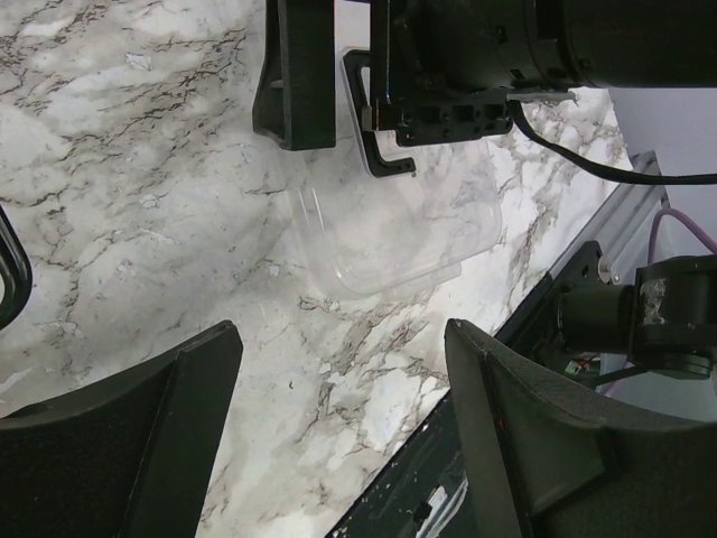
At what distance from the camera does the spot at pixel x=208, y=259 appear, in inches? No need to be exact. 9 inches
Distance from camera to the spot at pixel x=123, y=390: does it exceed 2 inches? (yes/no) yes
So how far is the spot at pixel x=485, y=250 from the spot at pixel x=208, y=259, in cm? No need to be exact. 23 centimeters
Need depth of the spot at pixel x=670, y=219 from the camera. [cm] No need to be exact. 60 centimeters
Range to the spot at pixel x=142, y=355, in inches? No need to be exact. 8 inches
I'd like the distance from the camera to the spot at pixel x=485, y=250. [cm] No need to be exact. 37 centimeters
